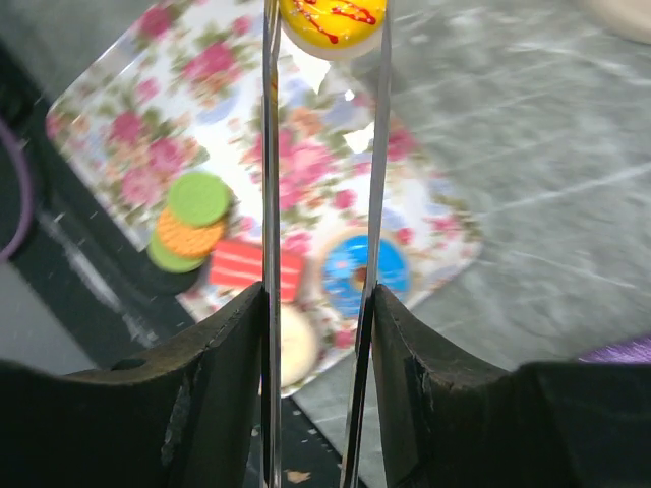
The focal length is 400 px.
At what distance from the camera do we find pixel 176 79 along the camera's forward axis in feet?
1.027

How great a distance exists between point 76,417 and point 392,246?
0.823 ft

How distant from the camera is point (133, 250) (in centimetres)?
33.3

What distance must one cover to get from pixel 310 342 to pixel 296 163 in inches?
5.34

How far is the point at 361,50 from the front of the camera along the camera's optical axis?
197mm

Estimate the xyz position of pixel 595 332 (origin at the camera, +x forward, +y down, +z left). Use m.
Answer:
(0.304, 0.070, -0.202)

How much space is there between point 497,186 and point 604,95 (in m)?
0.099

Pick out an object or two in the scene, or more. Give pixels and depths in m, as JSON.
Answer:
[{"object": "yellow doughnut", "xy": [331, 20], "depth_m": 0.184}]

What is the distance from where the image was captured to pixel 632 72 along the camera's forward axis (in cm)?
28.4

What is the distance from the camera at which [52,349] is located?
0.346m

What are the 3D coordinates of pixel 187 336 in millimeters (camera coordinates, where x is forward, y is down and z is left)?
(95, 22, 35)

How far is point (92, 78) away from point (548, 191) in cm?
36.3

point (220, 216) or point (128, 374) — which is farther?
point (220, 216)

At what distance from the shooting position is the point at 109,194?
31.9 centimetres

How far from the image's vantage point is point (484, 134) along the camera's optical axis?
298 millimetres

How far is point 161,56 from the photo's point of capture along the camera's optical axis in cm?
31.3

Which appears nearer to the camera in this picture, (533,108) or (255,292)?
(255,292)
